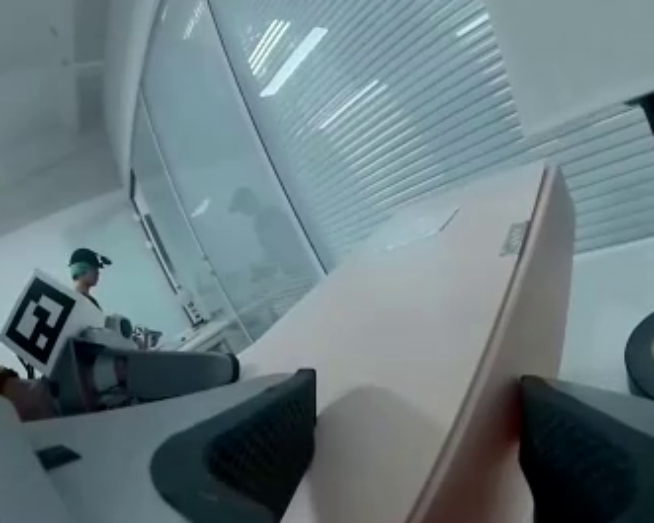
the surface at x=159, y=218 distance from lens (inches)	94.5
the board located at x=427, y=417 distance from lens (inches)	3.2
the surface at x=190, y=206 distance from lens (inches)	65.3
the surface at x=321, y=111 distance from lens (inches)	27.1
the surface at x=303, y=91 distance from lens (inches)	27.6
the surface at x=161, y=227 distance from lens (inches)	97.9
